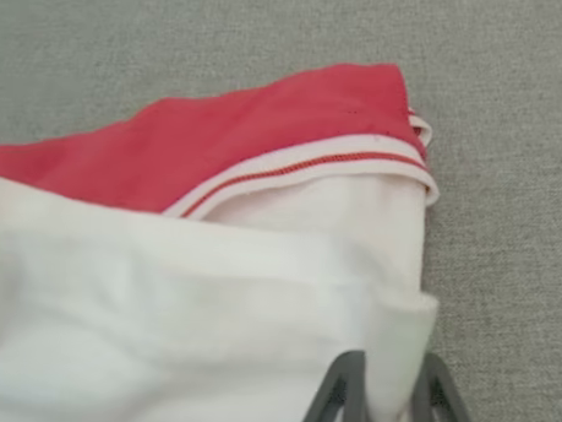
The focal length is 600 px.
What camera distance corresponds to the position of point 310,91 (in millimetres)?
179

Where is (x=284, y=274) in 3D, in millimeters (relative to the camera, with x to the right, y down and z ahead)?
(1, 11, 108)

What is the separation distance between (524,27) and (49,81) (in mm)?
181

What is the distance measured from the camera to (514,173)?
18.2cm

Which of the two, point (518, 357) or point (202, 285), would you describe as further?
point (518, 357)

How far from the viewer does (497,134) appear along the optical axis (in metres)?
0.194

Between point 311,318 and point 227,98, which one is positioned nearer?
point 311,318

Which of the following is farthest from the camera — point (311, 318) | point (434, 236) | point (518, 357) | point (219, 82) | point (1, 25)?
point (1, 25)

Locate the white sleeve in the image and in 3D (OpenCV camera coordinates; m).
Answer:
(101, 331), at (-0.031, 0.022, 0.112)

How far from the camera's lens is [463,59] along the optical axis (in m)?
0.221

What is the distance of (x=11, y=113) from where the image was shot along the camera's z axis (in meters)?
0.240

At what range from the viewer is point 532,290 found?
15.5cm

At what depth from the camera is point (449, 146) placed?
193 mm

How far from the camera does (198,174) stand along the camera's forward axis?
0.162 metres

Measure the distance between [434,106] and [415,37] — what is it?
40 mm

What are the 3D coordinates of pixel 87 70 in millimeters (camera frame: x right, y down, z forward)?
(-72, -52, 252)

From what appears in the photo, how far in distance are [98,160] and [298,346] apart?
3.91 inches

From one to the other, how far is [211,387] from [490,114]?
0.138 m
